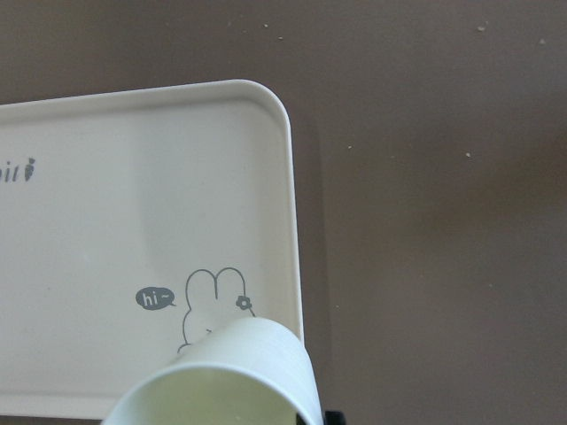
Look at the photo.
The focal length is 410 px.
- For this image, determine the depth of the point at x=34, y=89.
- About 29.8 cm.
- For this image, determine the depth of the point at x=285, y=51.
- About 26.9 cm.
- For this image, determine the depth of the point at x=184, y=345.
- About 28.2 cm.
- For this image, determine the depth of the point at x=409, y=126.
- About 25.7 cm.
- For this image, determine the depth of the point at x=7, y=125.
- About 30.0 cm.
